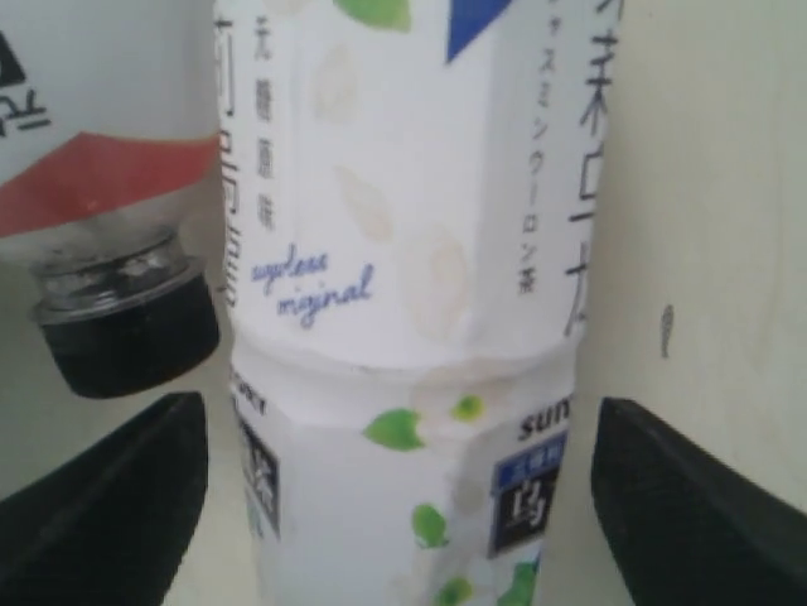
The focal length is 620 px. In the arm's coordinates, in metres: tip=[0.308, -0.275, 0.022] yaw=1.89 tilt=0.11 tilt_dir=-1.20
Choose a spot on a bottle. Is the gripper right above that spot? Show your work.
Bottle: pixel (412, 142)
Spot straight below the gripper: (425, 349)
Offset right in the picture ≈ 0.004 m
Offset up in the picture ≈ 0.063 m
Picture right, in the arm's axes = (cos(yaw), sin(yaw)) = (cos(1.89), sin(1.89)) = (-0.314, 0.949)
Picture up, in the arm's axes = (-sin(yaw), cos(yaw)) = (-0.949, -0.314)
Move = offset right × picture right + offset up × picture up = 0.004 × (-0.314, 0.949) + 0.063 × (-0.949, -0.314) = (-0.061, -0.016) m
Goal = tip + move = (0.308, -0.275) + (-0.061, -0.016) = (0.247, -0.291) m
Length of the move = √((-0.061)² + (-0.016)²) = 0.063 m
Lined up (within 0.02 m)? 0.063 ≥ 0.02, so no
